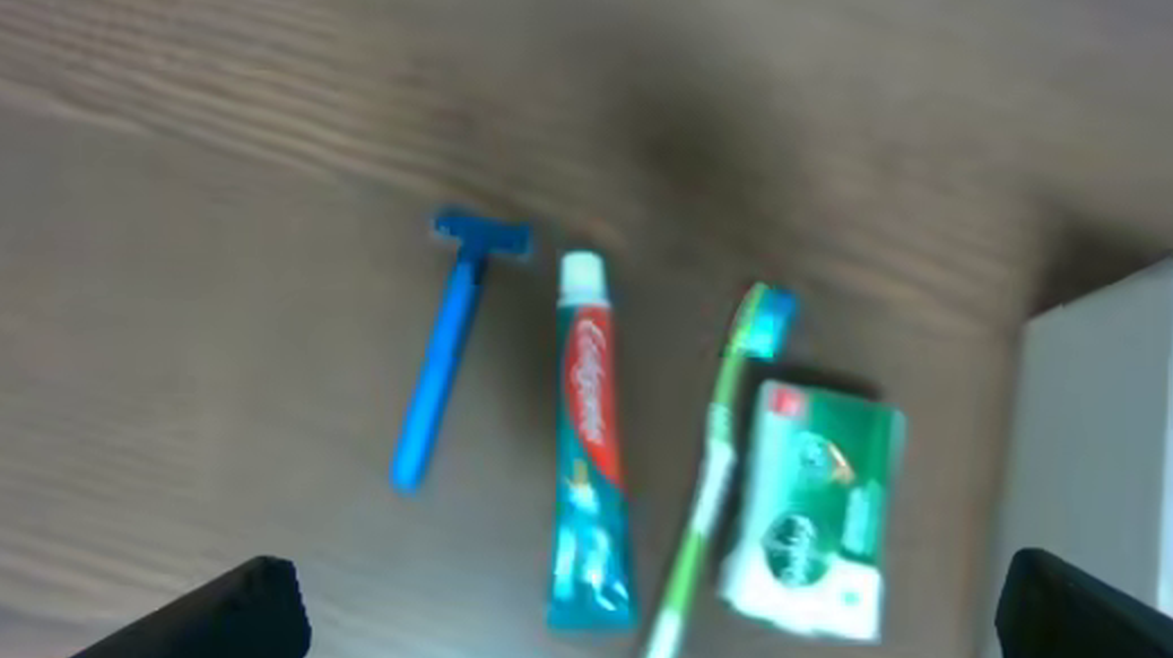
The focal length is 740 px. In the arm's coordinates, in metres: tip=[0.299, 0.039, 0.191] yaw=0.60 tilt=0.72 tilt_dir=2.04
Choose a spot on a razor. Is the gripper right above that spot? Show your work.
Razor: pixel (444, 347)
Going straight down, the gripper lands at: (571, 548)
Error right in the picture ≈ -0.053 m
Error up in the picture ≈ 0.076 m
Picture right, in the arm's axes = (cos(yaw), sin(yaw)) = (cos(0.60), sin(0.60)) = (0.825, 0.565)
Picture up, in the arm's axes = (-sin(yaw), cos(yaw)) = (-0.565, 0.825)
Move = error right × picture right + error up × picture up = -0.053 × (0.825, 0.565) + 0.076 × (-0.565, 0.825) = (-0.087, 0.033) m
New position = tip + move = (0.299, 0.039) + (-0.087, 0.033) = (0.212, 0.072) m
Length of the move = √((-0.087)² + 0.033²) = 0.093 m
Lined up (within 0.02 m)? 0.093 ≥ 0.02, so no
